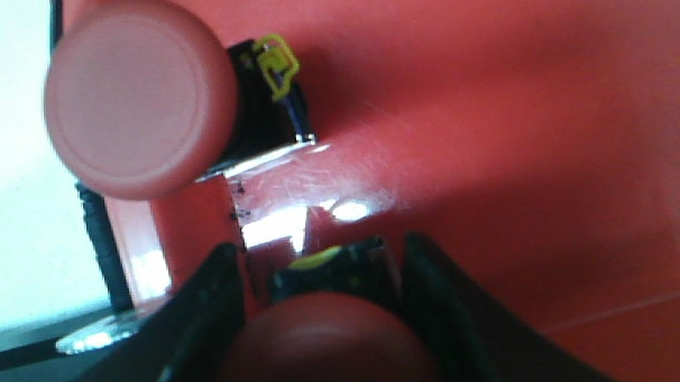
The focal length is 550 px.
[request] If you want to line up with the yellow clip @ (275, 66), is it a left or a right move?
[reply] left
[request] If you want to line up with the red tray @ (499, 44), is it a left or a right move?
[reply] right
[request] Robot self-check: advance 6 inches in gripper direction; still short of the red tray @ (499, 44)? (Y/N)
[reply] N
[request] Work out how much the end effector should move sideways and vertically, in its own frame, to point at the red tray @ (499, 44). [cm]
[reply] 5.2 to the right / 3.6 up
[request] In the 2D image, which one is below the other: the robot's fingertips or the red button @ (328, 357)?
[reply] the red button @ (328, 357)
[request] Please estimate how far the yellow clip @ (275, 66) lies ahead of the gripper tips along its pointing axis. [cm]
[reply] 3.8
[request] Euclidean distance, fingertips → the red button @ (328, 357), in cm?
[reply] 2.6
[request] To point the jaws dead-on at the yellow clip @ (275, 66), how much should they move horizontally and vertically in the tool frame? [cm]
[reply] 1.4 to the left / 3.7 up
